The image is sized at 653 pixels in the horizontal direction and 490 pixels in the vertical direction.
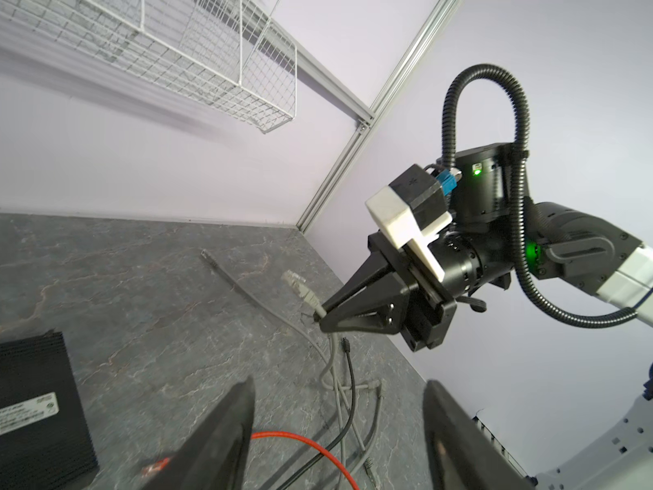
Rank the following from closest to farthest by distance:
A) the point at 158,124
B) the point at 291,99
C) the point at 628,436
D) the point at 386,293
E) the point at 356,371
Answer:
1. the point at 386,293
2. the point at 628,436
3. the point at 158,124
4. the point at 356,371
5. the point at 291,99

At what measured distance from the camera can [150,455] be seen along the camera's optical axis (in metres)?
0.290

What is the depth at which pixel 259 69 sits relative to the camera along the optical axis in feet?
1.666

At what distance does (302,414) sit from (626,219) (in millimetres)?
733

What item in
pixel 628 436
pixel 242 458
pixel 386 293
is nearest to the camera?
pixel 242 458

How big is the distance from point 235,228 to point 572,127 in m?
0.805

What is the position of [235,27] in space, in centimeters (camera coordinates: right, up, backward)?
(-14.3, 31.9, -43.3)

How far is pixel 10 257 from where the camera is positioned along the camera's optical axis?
1.147 ft

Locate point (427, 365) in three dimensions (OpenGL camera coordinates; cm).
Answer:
(28.6, -31.7, -77.4)

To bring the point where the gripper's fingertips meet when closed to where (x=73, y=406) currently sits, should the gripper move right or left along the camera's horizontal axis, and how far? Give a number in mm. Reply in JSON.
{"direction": "left", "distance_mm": 238}

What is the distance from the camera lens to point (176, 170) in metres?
0.543

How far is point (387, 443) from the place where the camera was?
1.569 ft

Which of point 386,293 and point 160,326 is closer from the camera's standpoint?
point 386,293

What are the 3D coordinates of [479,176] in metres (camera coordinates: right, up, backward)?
(0.133, 0.056, -0.235)

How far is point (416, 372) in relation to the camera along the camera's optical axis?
2.280ft

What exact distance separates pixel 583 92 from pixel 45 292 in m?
1.004

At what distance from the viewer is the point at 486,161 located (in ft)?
0.762

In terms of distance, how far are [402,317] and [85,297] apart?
39.9cm

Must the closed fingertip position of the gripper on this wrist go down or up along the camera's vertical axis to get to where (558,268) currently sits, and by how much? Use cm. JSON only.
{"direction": "up", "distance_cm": 3.1}

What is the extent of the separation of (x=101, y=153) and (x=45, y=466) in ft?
1.284

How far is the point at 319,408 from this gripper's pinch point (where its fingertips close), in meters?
0.408

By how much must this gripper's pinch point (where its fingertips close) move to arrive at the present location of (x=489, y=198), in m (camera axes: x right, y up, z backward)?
(0.143, 0.088, -0.145)

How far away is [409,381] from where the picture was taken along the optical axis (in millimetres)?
650

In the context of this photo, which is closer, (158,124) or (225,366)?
(225,366)

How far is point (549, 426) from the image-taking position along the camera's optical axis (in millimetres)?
637

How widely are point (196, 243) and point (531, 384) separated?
0.822 m

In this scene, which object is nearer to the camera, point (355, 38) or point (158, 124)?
point (158, 124)
